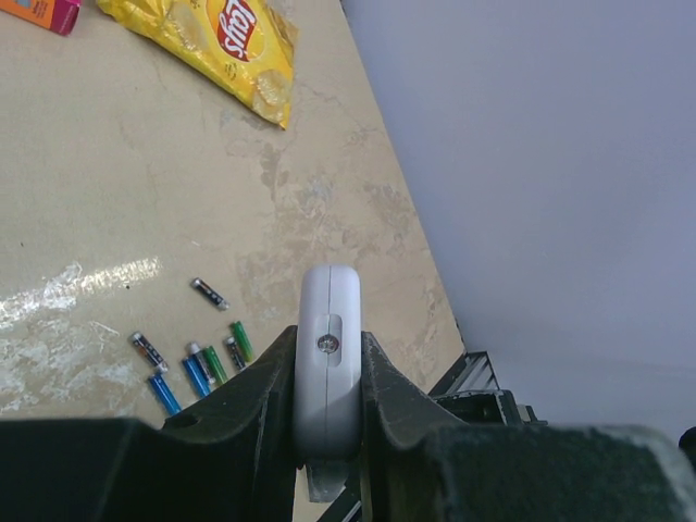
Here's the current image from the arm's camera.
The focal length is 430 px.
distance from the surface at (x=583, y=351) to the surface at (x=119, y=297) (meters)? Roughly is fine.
Straight line: 0.67 meters.
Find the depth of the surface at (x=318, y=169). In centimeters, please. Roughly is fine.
Roughly 58 centimeters from the viewpoint.
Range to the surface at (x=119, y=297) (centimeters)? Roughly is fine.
The depth is 36 centimeters.
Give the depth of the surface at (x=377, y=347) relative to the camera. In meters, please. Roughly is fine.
It's roughly 0.12 meters from the lens.
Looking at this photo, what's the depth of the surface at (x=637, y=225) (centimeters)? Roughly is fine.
It's about 59 centimeters away.
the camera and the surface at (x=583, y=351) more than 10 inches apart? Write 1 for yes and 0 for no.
1
